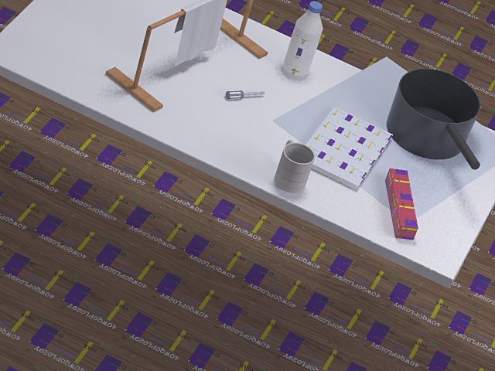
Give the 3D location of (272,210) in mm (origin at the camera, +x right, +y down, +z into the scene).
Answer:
(70, 70, 5309)

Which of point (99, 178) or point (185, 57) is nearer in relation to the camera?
point (185, 57)

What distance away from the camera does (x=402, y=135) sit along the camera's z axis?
4.435 m

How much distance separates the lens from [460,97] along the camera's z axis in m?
4.530

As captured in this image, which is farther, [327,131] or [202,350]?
[202,350]

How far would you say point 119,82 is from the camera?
437.4cm

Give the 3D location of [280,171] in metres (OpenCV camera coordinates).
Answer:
(0.073, -0.032, 4.222)

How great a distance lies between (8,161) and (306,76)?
1.045m

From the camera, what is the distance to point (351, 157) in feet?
14.290

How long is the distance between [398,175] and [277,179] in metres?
0.286

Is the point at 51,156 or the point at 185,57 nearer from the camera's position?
the point at 185,57

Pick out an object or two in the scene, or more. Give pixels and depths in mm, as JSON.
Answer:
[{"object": "box", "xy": [401, 204], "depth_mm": 4236}, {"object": "bottle", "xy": [303, 43], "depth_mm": 4478}]

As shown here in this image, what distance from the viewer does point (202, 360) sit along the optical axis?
189.69 inches

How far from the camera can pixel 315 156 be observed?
4.328 metres

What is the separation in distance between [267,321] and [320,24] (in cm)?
90.5

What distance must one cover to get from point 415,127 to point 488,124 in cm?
148.6

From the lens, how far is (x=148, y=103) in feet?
14.228

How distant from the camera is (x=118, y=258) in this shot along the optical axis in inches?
197.75
